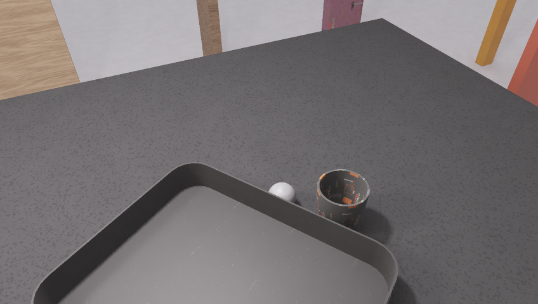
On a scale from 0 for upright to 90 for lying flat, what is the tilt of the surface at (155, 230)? About 90°.
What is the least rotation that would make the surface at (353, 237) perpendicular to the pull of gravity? About 90°.
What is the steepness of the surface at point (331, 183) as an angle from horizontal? About 86°.
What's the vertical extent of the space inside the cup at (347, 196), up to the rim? About 6 cm.
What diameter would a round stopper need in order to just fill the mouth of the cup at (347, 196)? About 6 cm.
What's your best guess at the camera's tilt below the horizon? About 41°.
